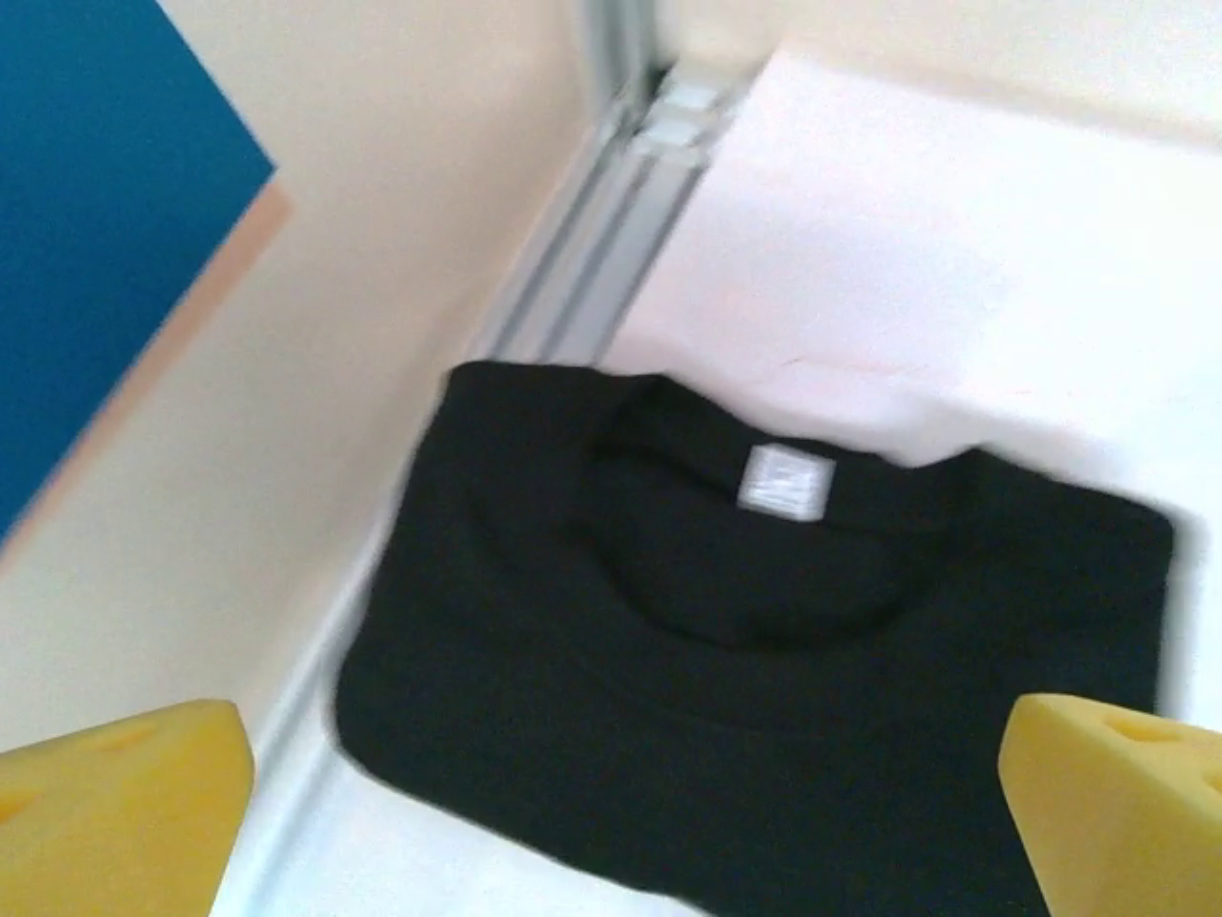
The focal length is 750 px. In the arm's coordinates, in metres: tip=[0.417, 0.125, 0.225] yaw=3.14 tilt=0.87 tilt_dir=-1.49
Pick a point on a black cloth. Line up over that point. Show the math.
Black cloth: pixel (732, 707)
Where the gripper would land: (676, 767)
Gap right in the image ≈ 0.019 m
Gap up in the image ≈ 0.017 m
Image right, in the arm's axes = (cos(yaw), sin(yaw)) = (cos(3.14), sin(3.14)) = (-1.000, 0.002)
Image up, in the arm's axes = (-sin(yaw), cos(yaw)) = (-0.002, -1.000)
Move = gap right * image right + gap up * image up = 0.019 * (-1.000, 0.002) + 0.017 * (-0.002, -1.000) = (-0.019, -0.017) m
New position = tip + move = (0.417, 0.125) + (-0.019, -0.017) = (0.398, 0.108) m
Distance to move = sqrt((-0.019)^2 + (-0.017)^2) = 0.025 m
Already lined up (within 0.02 m)? 0.025 >= 0.02, so no
